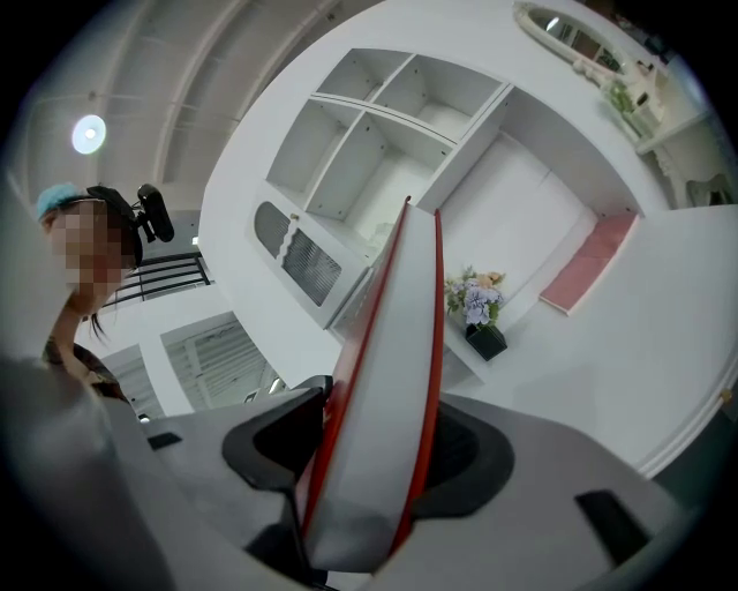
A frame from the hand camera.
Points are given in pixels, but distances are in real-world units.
(1) Please give distance of the point at column 288, row 402 from the point at column 383, row 311.
Solution: About 0.071 metres
(2) Please give distance of the point at column 492, row 189 from the point at column 353, row 394.
Solution: About 0.423 metres
(3) Please give distance of the point at column 518, row 193 from the point at column 461, row 252.
Solution: About 0.171 metres
(4) i need the depth for the point at column 492, row 189
Solution: About 0.278 metres
(5) Quick one: depth of the point at column 353, row 394?
Solution: About 0.075 metres
(6) Say the depth of the point at column 518, row 193.
Solution: About 0.249 metres
